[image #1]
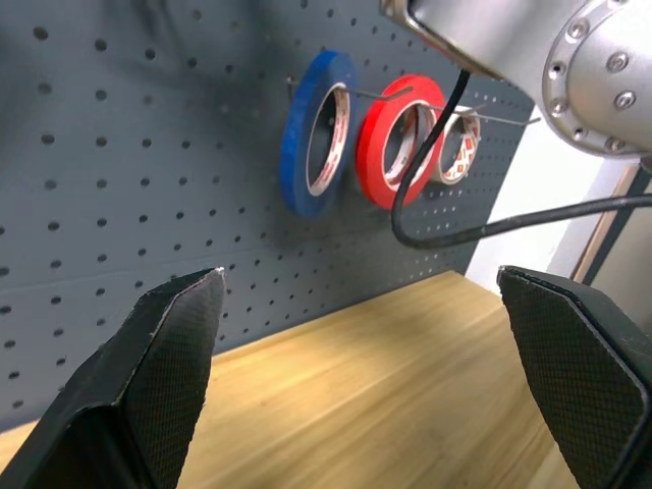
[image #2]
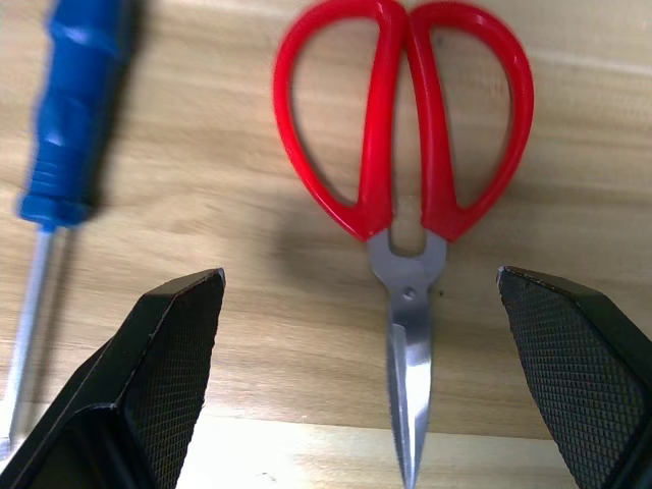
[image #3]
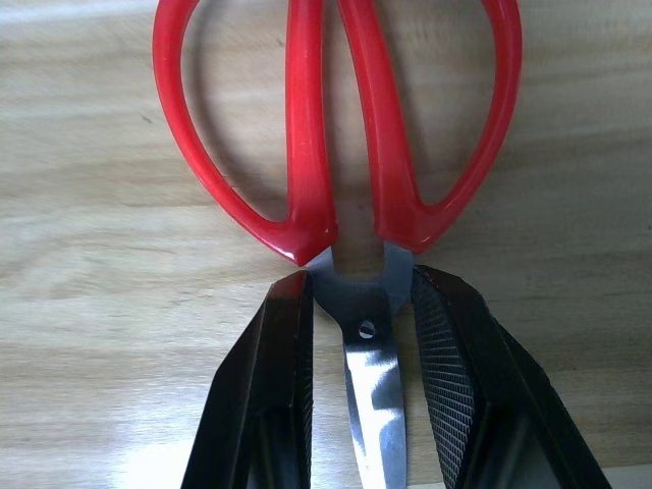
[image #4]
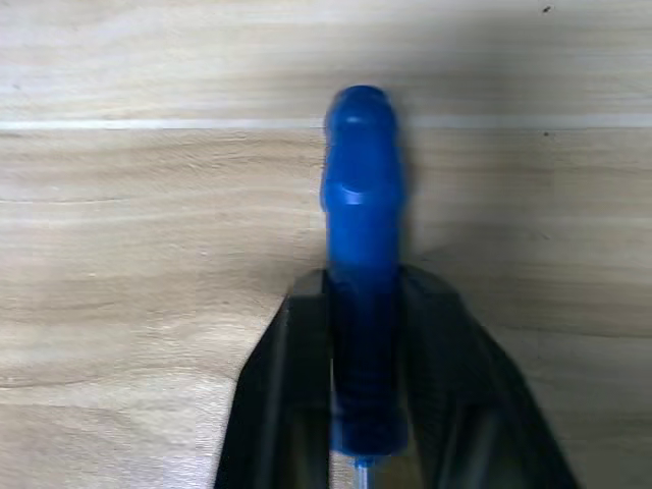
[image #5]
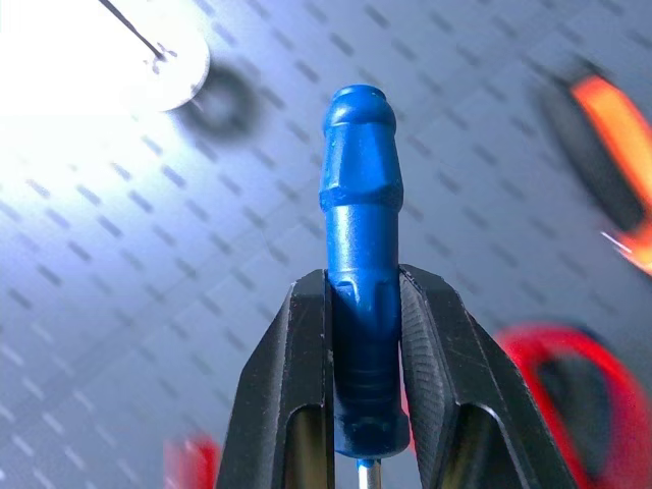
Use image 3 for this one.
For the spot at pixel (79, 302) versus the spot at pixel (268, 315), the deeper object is the spot at pixel (79, 302).
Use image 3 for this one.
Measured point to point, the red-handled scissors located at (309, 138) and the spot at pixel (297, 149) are 0.4 cm apart.
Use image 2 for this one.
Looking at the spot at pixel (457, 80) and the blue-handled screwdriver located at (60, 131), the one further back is the spot at pixel (457, 80).
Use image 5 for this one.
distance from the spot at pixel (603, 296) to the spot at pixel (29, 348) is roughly 36.8 cm
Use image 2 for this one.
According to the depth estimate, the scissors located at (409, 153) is 14.4 cm from the camera.
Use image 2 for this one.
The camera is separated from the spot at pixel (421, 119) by 13.9 cm.
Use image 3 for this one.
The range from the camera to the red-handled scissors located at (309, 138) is 9.9 cm.
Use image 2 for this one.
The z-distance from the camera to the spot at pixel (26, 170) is 13.4 cm.
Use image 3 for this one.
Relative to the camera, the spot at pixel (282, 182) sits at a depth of 10.8 cm.
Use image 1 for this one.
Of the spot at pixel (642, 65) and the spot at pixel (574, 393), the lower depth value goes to the spot at pixel (574, 393).
